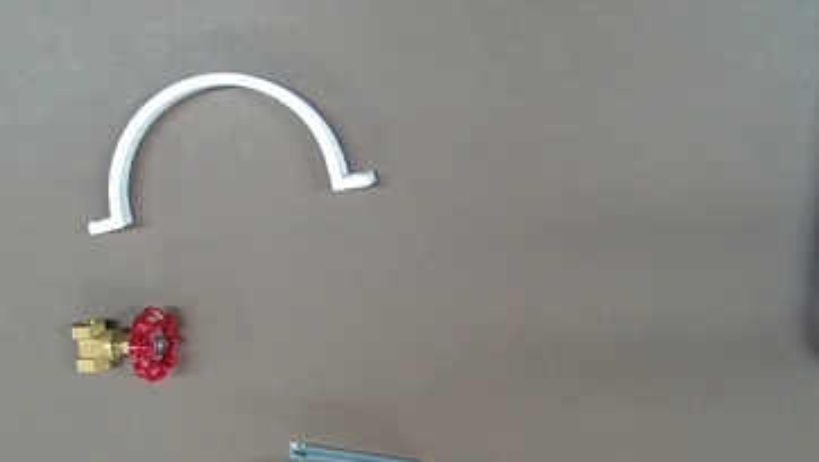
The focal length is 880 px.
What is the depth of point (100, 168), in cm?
62.0
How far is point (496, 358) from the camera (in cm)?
63.3
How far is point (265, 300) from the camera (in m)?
0.633
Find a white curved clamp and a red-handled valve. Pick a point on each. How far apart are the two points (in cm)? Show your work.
White curved clamp: at (345, 180), depth: about 59.0 cm
Red-handled valve: at (148, 343), depth: about 60.2 cm
Difference in the image plane: about 17.5 cm
Depth difference = 60.2 - 59.0 = 1.2 cm
Straight-line distance = sqrt(difference in the image plane^2 + depth difference^2) = sqrt(17.5^2 + 1.2^2) = 17.5 cm
